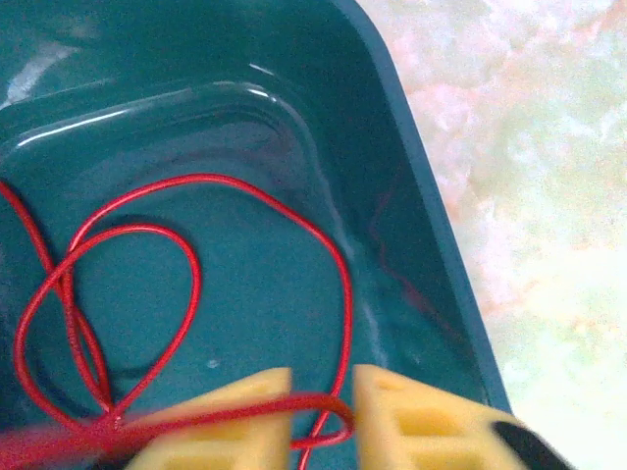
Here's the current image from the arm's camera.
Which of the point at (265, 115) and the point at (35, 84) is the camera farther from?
the point at (265, 115)

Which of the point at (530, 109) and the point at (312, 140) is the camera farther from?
the point at (530, 109)

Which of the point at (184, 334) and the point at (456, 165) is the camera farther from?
the point at (456, 165)

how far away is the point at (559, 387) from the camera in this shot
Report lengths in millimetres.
179 millimetres

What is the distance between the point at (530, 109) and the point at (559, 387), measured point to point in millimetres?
135 millimetres

